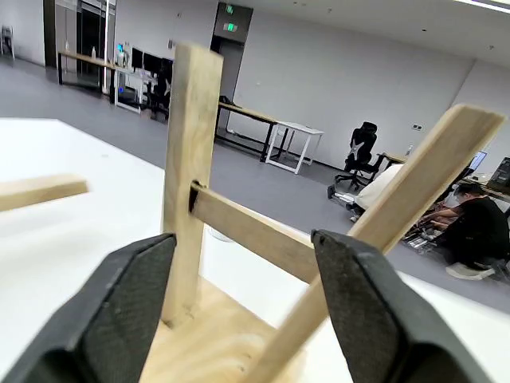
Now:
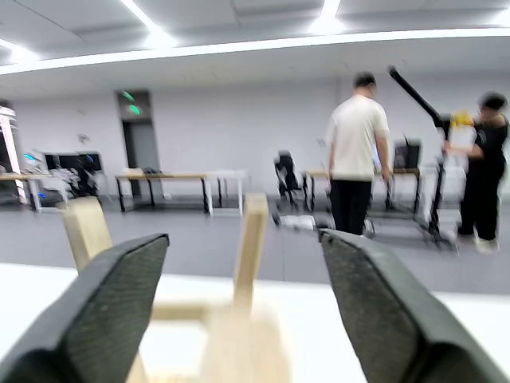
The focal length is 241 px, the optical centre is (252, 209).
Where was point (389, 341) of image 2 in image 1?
on the gripper
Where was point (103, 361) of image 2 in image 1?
on the gripper
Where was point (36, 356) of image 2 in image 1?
on the gripper
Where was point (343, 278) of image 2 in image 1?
on the gripper
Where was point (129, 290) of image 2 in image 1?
on the gripper
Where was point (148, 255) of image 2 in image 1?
on the gripper
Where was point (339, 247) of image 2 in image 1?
on the gripper
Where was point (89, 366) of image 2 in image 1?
on the gripper
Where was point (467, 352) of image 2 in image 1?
on the gripper
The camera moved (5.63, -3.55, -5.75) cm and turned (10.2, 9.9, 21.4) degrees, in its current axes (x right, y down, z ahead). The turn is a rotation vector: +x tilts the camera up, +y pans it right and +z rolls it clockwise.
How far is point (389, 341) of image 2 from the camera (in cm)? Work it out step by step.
Match in image 1: it moves with the camera, so can't triangulate
Estimated depth ≈ 5.9 cm
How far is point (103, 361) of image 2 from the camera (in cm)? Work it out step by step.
Match in image 1: it moves with the camera, so can't triangulate
Estimated depth ≈ 6.0 cm
